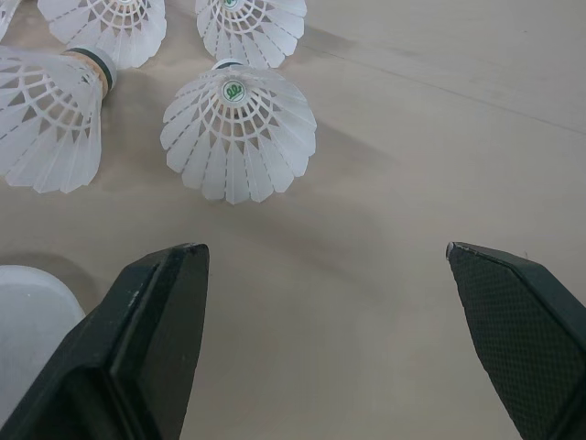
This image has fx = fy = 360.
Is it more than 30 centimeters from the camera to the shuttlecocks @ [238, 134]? No.
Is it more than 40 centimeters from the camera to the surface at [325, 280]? No.
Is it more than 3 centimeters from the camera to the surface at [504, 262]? Yes.
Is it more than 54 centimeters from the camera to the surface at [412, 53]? No.
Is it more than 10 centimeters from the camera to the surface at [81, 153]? Yes.
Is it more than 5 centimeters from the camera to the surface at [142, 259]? Yes.
